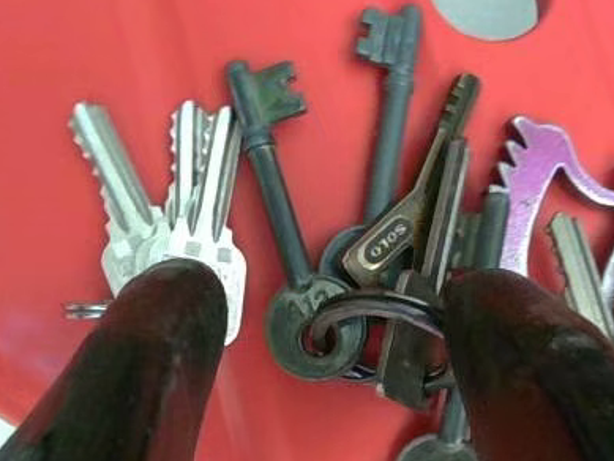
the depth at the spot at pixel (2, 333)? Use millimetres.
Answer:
125 millimetres
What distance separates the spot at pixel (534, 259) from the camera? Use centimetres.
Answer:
14.0 centimetres
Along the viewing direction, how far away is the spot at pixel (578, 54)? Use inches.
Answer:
6.1 inches
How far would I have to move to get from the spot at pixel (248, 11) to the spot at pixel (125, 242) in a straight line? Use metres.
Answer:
0.059 metres
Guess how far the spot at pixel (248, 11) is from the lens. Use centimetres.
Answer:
14.6 centimetres
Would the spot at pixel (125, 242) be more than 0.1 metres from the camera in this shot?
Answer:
yes
